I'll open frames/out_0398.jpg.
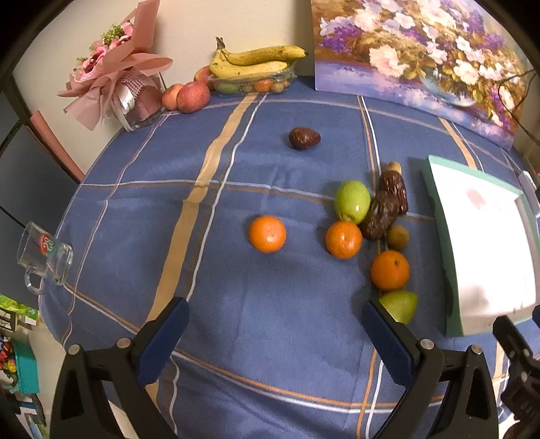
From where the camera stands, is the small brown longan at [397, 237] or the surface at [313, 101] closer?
The small brown longan at [397, 237].
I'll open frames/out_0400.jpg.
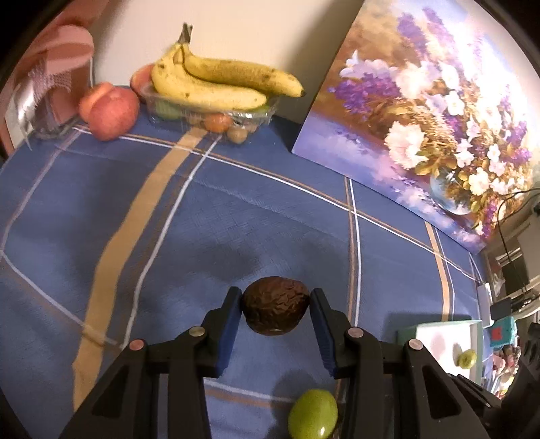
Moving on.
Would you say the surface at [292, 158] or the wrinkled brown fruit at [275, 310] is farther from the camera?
The surface at [292, 158].
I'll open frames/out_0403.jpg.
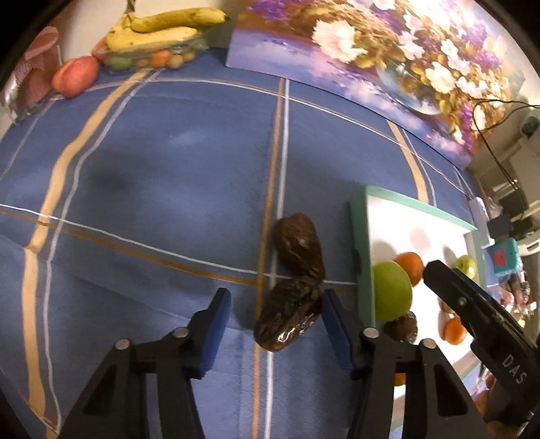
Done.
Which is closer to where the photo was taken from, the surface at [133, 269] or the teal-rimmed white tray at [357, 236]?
The surface at [133, 269].
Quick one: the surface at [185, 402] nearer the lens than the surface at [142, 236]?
Yes.
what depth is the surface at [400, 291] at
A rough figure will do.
136 mm.
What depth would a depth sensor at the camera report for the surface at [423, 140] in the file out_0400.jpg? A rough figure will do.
225 mm.
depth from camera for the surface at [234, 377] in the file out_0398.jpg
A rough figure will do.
159 mm.
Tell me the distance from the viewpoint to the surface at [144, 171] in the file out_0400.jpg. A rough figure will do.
190 mm.
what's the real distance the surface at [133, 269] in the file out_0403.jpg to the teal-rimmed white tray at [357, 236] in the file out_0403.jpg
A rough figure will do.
184 mm.
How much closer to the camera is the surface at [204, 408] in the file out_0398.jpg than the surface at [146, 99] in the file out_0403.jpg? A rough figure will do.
32 mm.
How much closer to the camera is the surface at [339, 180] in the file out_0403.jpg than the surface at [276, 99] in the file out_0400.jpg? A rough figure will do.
37 mm.
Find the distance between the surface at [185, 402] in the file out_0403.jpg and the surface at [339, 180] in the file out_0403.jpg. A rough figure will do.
212 mm.
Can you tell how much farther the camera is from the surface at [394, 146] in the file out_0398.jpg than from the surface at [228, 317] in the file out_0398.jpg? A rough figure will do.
70 mm.
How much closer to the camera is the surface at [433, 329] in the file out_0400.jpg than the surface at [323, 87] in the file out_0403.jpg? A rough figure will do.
51 mm.
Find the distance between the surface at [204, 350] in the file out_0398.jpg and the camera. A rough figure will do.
174 mm.
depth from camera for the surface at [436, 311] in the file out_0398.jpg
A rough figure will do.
158 mm.
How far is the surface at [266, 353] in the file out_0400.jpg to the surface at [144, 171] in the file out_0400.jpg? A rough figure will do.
222 mm.
